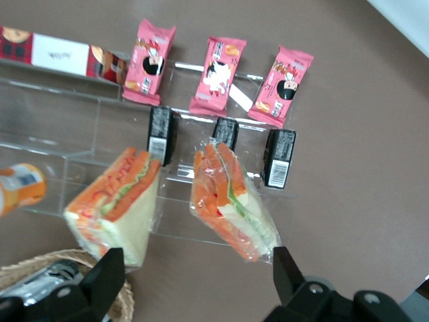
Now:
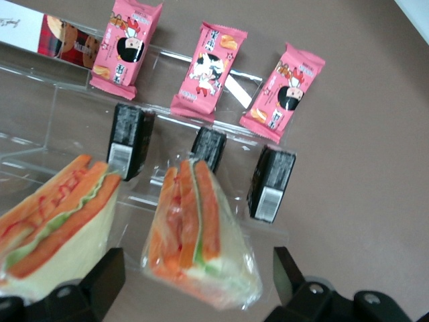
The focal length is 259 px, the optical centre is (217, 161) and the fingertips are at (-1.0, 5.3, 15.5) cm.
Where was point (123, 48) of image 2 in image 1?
[147, 65]
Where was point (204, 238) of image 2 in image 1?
[233, 184]
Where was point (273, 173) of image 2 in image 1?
[279, 148]
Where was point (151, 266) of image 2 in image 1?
[197, 208]
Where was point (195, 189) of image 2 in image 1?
[220, 159]
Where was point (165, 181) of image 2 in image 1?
[195, 160]
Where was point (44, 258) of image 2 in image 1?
[122, 211]
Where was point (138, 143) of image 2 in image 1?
[170, 136]
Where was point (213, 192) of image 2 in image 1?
[234, 159]
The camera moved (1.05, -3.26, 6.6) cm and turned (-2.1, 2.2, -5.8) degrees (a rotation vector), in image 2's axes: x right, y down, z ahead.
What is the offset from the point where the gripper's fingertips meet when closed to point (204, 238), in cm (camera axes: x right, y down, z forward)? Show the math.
Match in image 1: (233, 184)
Lens distortion: small
Without the rotation = (233, 184) rotated by (2.1, -2.2, 5.8) degrees = (221, 175)
Parallax in y = 175 - 238 = -63 px
Pixels from centre = 175 - 161 = 14 px
Depth = (focal length · move down - pixels from centre · move ahead) / parallax = (259 · (-3.26) - 14 · 6.6) / (-63) = (-844.34 - 92.4) / (-63) = -936.74 / (-63) = 14.9 cm
Right of the camera = (x - centre x) · depth / focal length = (204 - 217) · 14.9 / 259 = -0.7 cm
Down from the camera = (y - centre y) · depth / focal length = (238 - 161) · 14.9 / 259 = 4.4 cm
Offset = (right, down, depth) - fingertips = (-0.7, 4.4, 14.9) - (-1.0, 5.3, 15.5) = (0.3, -0.9, -0.6) cm
Between the fingers? yes
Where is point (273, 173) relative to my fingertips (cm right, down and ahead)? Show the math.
Match in image 1: (279, 148)
Lens distortion: small
Without the rotation = (279, 148) rotated by (2.1, -2.2, 5.8) degrees = (270, 144)
Parallax in y = 144 - 173 = -29 px
Pixels from centre = 144 - 161 = -17 px
Depth = (focal length · move down - pixels from centre · move ahead) / parallax = (259 · (-3.26) - (-17) · 6.6) / (-29) = (-844.34 - (-112.2)) / (-29) = -732.14 / (-29) = 25.2 cm
Right of the camera = (x - centre x) · depth / focal length = (273 - 217) · 25.2 / 259 = 5.4 cm
Down from the camera = (y - centre y) · depth / focal length = (173 - 161) · 25.2 / 259 = 1.2 cm
Offset = (right, down, depth) - fingertips = (5.4, 1.2, 25.2) - (-1.0, 5.3, 15.5) = (6.4, -4.1, 9.7) cm
Between the fingers? no
